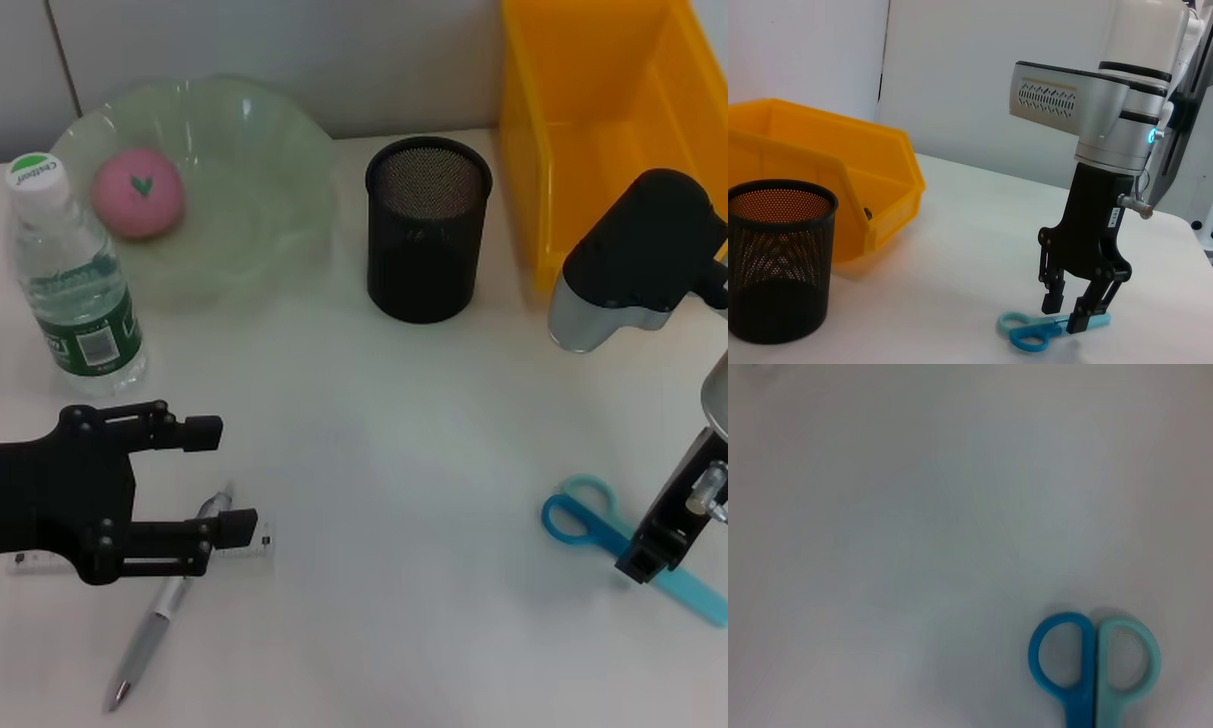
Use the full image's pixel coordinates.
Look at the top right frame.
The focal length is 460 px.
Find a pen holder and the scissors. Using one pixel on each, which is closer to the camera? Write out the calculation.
Pen holder: at (774, 261), depth: about 33.5 cm
Scissors: at (1029, 333), depth: about 41.1 cm
Comparison: 33.5 < 41.1
Answer: pen holder
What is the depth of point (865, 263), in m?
0.48
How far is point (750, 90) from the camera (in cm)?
54.0
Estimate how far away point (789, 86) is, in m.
0.61
